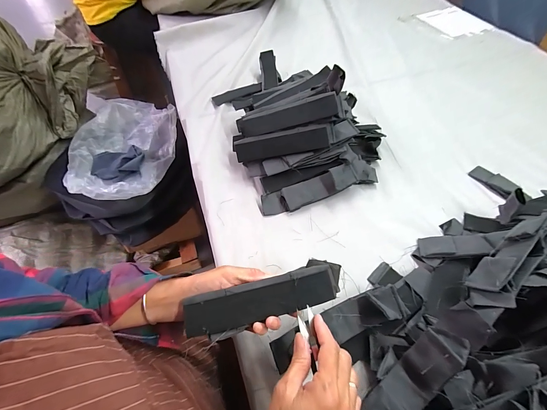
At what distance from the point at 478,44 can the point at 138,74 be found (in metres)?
1.579

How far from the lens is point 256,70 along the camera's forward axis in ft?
2.691

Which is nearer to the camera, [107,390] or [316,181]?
[107,390]

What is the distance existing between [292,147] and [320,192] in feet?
0.339

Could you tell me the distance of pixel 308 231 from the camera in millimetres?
492

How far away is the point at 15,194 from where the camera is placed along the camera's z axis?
3.282 feet

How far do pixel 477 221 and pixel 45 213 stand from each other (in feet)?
5.372

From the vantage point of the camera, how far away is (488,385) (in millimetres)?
284

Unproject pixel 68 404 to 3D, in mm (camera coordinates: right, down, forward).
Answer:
(-125, 121, 160)

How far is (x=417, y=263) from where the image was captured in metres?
0.454

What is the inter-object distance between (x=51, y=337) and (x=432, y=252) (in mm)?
495

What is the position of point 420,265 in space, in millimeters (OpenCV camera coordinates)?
(250, 103, 448)

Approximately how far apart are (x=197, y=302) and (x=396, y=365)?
25.9cm

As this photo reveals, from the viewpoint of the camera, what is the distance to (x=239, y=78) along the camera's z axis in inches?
31.19

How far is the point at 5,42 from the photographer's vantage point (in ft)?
2.896

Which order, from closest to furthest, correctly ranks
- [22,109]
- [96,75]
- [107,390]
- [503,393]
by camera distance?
[107,390], [503,393], [22,109], [96,75]

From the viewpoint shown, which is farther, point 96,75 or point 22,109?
point 96,75

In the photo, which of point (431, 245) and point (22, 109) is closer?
point (431, 245)

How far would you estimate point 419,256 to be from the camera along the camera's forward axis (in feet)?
1.486

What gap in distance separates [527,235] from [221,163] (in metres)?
0.534

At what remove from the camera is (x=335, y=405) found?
0.228 m

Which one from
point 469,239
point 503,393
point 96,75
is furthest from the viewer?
point 96,75

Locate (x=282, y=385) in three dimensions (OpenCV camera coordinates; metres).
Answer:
(0.009, 0.169, 0.248)
